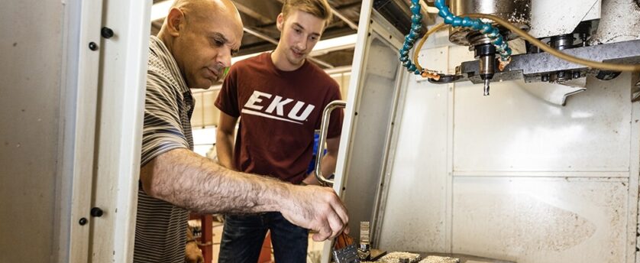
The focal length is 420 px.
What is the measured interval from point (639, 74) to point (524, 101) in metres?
0.47

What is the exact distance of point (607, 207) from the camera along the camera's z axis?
5.76ft

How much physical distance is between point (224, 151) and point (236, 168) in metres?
0.10

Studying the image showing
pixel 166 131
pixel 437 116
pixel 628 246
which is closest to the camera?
pixel 166 131

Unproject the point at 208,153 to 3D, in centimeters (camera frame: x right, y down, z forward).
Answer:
(-190, 37, 706)

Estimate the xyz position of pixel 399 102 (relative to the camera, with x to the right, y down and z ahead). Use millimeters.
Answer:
(391, -141, 2117)

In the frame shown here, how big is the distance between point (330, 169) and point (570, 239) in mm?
1046

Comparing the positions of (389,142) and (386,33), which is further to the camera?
(389,142)

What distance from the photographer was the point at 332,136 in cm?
209

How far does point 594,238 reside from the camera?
5.81 feet

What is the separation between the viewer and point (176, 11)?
1.22 meters

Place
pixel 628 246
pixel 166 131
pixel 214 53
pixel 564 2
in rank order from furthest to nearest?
pixel 628 246 → pixel 214 53 → pixel 564 2 → pixel 166 131

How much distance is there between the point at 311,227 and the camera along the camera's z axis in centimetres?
87

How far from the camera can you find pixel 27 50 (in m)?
0.57

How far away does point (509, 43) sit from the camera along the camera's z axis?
4.38 feet

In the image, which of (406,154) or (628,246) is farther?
(406,154)

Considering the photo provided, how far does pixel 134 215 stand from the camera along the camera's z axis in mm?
657

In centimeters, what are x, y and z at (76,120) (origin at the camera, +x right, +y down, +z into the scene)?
(-36, -2, 60)

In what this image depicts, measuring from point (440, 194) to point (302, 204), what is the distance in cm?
131

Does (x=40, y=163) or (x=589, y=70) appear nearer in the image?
(x=40, y=163)

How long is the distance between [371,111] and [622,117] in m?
0.99

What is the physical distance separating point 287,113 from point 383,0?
614 millimetres

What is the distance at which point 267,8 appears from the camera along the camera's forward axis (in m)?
3.99
